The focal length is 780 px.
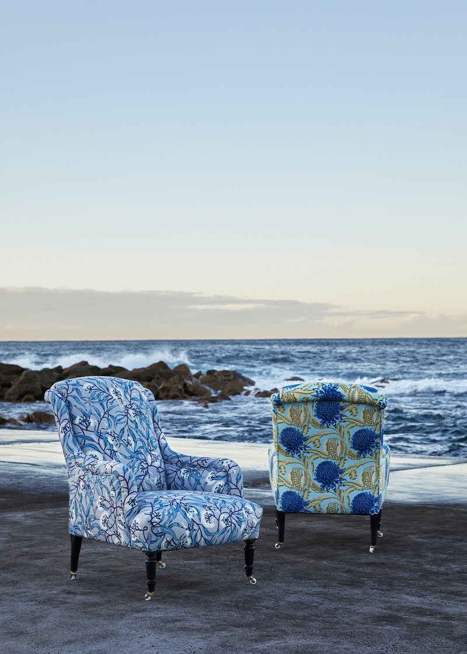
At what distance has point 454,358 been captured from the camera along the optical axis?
153 feet

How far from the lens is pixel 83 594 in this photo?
12.2 feet

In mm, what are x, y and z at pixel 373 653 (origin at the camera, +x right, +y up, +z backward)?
(530, -1233, -2949)

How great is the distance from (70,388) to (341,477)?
5.71ft

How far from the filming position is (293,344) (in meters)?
74.4

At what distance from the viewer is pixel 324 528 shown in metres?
5.41

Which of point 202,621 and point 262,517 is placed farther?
point 262,517

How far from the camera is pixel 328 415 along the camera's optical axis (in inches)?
187

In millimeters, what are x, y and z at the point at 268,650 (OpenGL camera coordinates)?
(132, -1229, -2967)

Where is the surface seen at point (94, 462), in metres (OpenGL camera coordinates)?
(-0.69, -0.67, -3.86)

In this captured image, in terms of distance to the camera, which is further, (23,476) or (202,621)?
(23,476)

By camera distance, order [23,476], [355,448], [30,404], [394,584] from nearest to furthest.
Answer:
1. [394,584]
2. [355,448]
3. [23,476]
4. [30,404]

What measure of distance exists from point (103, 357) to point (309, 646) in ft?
163

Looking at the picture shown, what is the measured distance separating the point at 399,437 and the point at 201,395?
9.45m

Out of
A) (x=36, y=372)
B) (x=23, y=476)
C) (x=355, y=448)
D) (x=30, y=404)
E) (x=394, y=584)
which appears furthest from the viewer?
(x=36, y=372)

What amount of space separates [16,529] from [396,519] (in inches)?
104

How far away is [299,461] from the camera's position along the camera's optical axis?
4809 millimetres

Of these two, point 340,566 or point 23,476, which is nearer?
point 340,566

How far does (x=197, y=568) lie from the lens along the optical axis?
4238mm

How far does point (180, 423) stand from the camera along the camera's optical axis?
15.7 metres

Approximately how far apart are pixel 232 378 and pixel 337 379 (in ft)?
20.9

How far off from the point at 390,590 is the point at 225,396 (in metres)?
18.6

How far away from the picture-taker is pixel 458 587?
3891 millimetres
